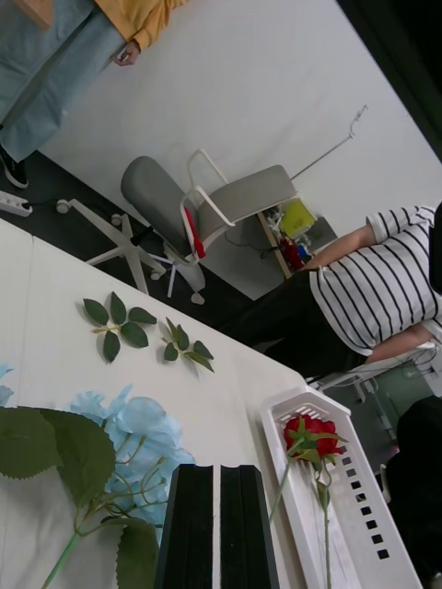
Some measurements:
Q1. Find the real distance, not the image one, between the spot at pixel (140, 196) and the spot at pixel (147, 186). Report lengths in feet.
A1. 0.4 feet

Q2. Say the depth of the spot at pixel (97, 162). Report lengths in feet.
A2. 6.4 feet

Q3. Camera distance of the spot at pixel (296, 296)? Report lengths in feet.
A3. 4.6 feet

Q4. From the camera, how far is the spot at pixel (140, 196)? Report lengths in feet.
A4. 5.0 feet

Q5. Work out how far the spot at pixel (126, 457) is from the camera's viewpoint. Report lengths in feet.
A5. 1.1 feet

Q6. I want to know how far the spot at pixel (52, 190) is from the camera. Report lengths in feet.
A6. 5.9 feet

Q7. How far from the spot at pixel (52, 190) is the spot at pixel (126, 457)? Report lengths in feet.
A7. 5.9 feet

Q8. Given the spot at pixel (214, 282) and the spot at pixel (147, 186), return the one closer to the camera.
A8. the spot at pixel (147, 186)

